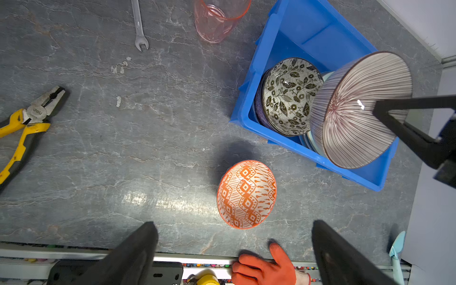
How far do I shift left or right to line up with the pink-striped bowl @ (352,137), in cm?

16.2 centimeters to the right.

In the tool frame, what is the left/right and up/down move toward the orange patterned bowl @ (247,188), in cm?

3.9 centimeters to the right / 15.0 centimeters down.

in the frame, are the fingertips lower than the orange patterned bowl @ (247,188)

Yes.

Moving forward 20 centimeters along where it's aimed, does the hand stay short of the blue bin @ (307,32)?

Yes.

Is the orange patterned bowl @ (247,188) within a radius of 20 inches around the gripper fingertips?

Yes.

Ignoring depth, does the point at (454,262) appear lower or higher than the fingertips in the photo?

Lower.

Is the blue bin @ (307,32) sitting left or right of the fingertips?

Right.

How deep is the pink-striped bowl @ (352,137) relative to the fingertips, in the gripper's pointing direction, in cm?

12.7 centimeters.

